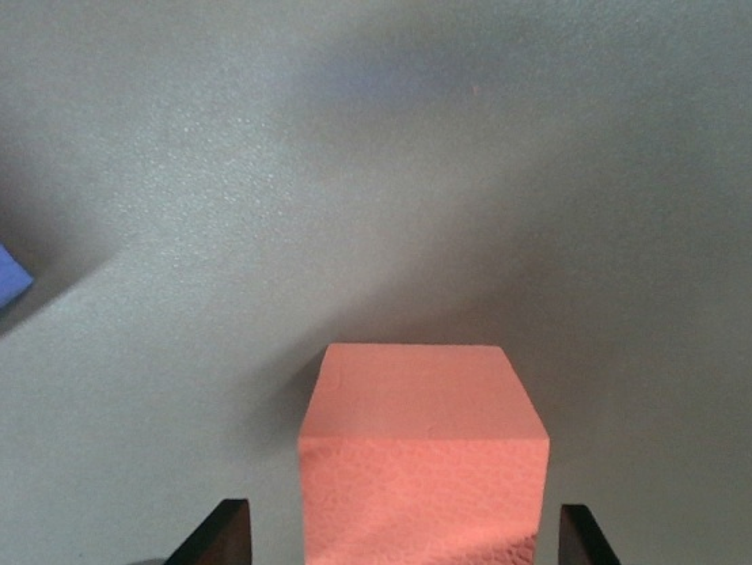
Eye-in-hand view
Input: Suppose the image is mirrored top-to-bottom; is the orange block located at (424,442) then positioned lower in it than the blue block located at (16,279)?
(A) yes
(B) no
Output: (B) no
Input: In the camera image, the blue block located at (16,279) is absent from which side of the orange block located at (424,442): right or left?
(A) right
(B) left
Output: (A) right
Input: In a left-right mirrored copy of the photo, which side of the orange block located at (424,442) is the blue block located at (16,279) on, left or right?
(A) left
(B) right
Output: (B) right
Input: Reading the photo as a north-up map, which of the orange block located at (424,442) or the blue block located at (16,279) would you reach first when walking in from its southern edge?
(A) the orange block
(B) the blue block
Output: (A) the orange block
